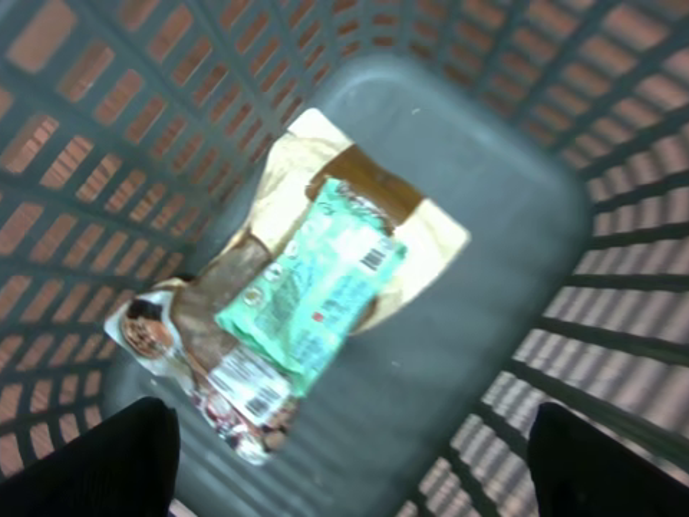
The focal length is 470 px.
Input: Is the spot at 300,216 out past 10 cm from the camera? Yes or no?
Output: yes
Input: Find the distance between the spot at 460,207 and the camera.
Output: about 34.8 cm
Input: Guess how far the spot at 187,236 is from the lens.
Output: about 32.7 cm
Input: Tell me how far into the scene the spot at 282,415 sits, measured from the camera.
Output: about 32.0 cm
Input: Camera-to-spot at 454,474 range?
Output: about 29.0 cm
